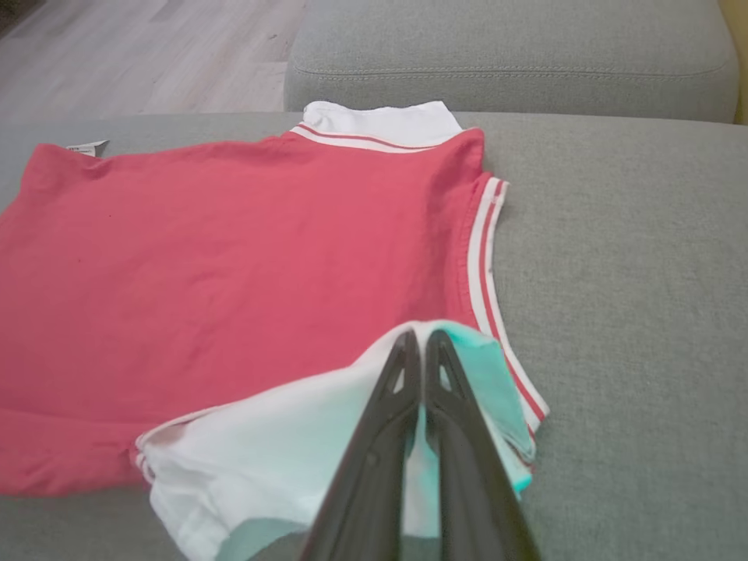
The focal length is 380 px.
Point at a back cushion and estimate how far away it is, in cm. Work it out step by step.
Position in the image: (509, 54)
Opposite edges: (291, 49), (737, 62)
Apparent size = sqrt((737 - 291)^2 + (62 - 49)^2) = 446 px
Actual size: about 51.9 cm
Depth = focal length * actual size / apparent size = 380 * 51.9 / 446 = 44.2 cm
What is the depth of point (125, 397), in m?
0.22
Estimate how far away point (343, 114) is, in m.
0.34
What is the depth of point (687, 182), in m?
0.27
